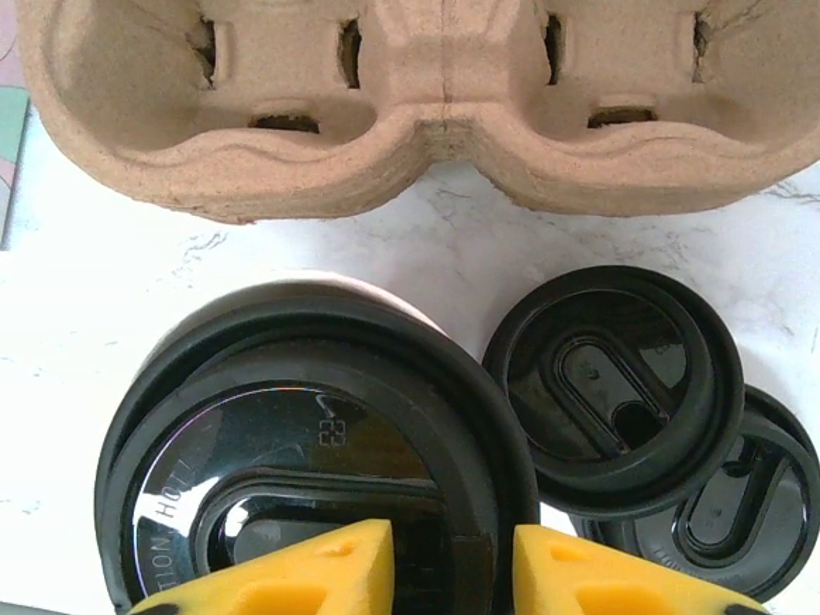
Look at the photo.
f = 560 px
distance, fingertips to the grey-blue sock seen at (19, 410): no grey-blue sock visible
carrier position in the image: (437, 92)
